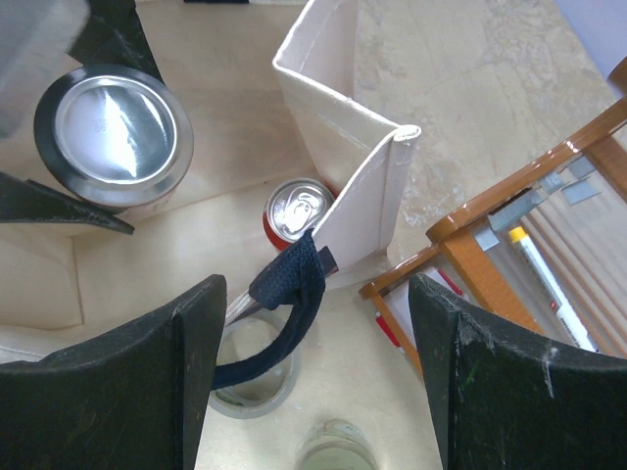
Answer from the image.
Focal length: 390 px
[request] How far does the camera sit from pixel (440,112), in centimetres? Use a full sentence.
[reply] Looking through the camera, pixel (440,112) is about 45.2 cm away.
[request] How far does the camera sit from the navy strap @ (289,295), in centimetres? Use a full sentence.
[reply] Looking through the camera, the navy strap @ (289,295) is about 18.0 cm away.
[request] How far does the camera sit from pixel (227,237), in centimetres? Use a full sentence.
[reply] Looking through the camera, pixel (227,237) is about 41.3 cm away.
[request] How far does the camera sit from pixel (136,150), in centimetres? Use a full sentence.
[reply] Looking through the camera, pixel (136,150) is about 17.1 cm away.
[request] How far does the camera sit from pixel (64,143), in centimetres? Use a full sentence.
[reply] Looking through the camera, pixel (64,143) is about 16.0 cm away.
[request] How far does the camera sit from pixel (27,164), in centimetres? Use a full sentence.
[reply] Looking through the camera, pixel (27,164) is about 27.4 cm away.
